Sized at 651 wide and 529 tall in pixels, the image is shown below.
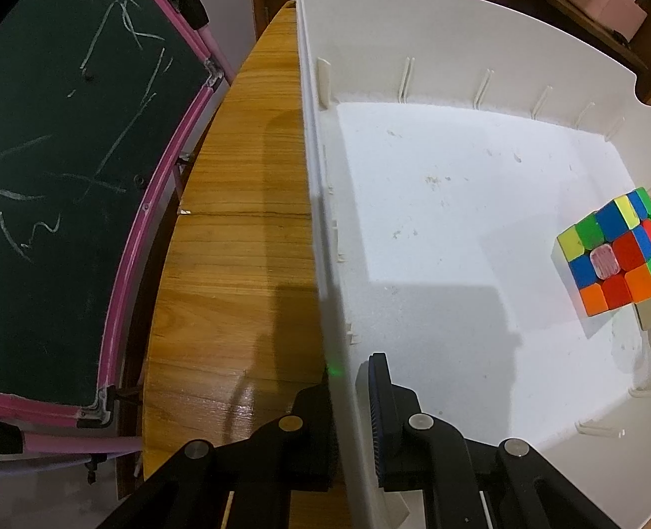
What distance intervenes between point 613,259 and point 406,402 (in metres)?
0.138

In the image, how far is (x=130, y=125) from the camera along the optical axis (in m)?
0.275

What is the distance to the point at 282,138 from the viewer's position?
17.5cm

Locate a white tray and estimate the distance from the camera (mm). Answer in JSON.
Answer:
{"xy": [455, 191], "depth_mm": 159}

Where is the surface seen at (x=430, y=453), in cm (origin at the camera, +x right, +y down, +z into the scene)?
(2.5, 4.7, 6.2)

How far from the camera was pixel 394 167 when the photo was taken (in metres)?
0.163

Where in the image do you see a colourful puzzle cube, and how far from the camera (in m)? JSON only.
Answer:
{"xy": [615, 256], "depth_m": 0.107}

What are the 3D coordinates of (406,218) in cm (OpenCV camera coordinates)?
(4.1, -2.4, 15.2)

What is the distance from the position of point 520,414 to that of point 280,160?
18.7 cm

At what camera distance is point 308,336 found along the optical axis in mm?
134

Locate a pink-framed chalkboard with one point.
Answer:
(55, 176)

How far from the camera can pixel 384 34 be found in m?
0.139

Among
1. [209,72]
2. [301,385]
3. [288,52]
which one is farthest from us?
[209,72]

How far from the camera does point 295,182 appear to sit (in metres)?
0.163

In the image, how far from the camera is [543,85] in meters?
0.158

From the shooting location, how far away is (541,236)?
0.149 meters

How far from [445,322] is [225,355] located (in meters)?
0.103

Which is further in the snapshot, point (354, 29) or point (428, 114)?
point (428, 114)

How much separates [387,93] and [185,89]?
318 mm
